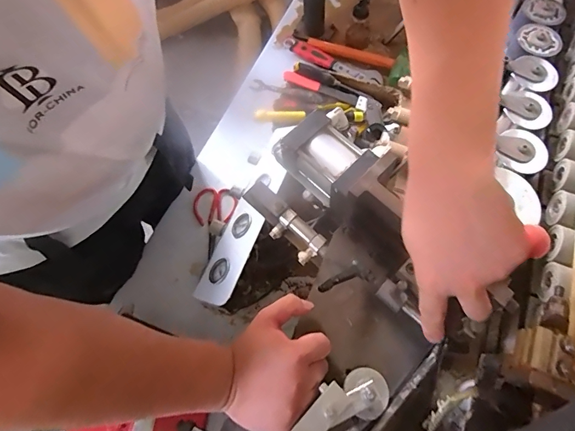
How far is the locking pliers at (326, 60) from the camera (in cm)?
105.3
